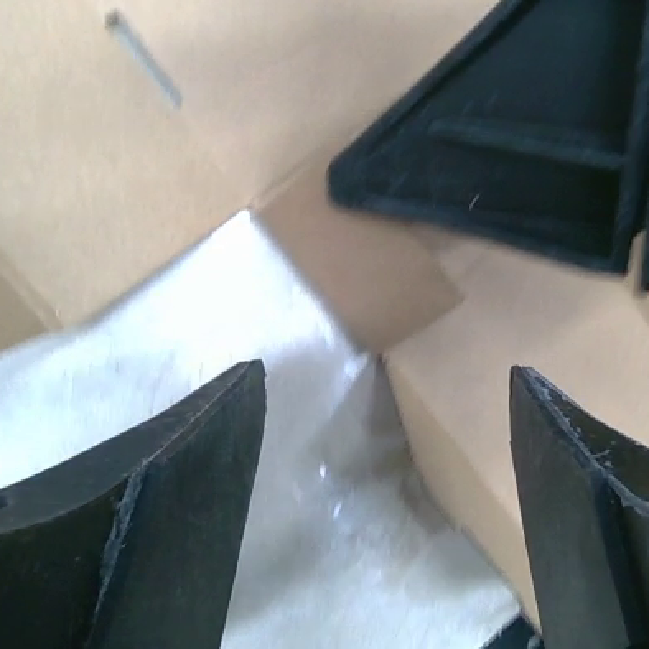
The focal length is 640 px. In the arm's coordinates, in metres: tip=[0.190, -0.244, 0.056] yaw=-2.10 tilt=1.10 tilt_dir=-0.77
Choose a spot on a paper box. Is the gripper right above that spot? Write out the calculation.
Paper box: at (134, 60)
Spot straight below the gripper: (318, 387)
Offset right in the image ≈ -0.059 m
Offset up in the image ≈ 0.092 m
Image right, in the arm's axes = (cos(yaw), sin(yaw)) = (cos(-2.10), sin(-2.10)) = (-0.505, -0.863)
Image up, in the arm's axes = (-sin(yaw), cos(yaw)) = (0.863, -0.505)
Move = offset right · image right + offset up · image up = -0.059 · (-0.505, -0.863) + 0.092 · (0.863, -0.505) = (0.109, 0.004) m
Goal = tip + move = (0.190, -0.244) + (0.109, 0.004) = (0.299, -0.240) m
Length of the move = √(0.109² + 0.004²) = 0.109 m
Lined up (within 0.02 m)? 0.109 ≥ 0.02, so no
